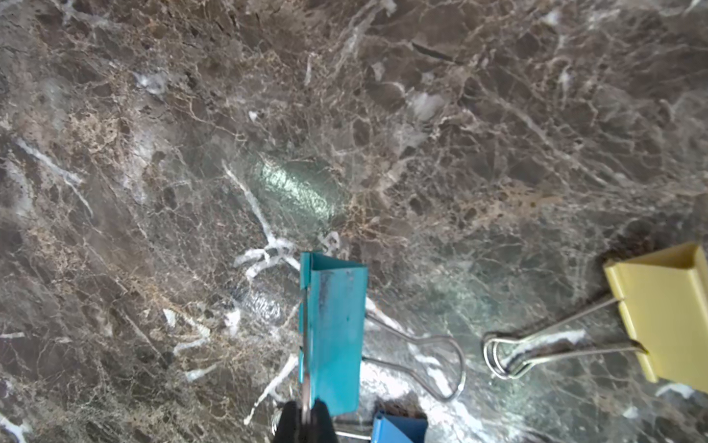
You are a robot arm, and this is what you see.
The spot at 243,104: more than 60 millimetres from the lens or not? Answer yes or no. yes
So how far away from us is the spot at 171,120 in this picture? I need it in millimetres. 156 millimetres
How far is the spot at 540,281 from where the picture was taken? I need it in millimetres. 155 millimetres
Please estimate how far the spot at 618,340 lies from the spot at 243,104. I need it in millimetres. 191 millimetres
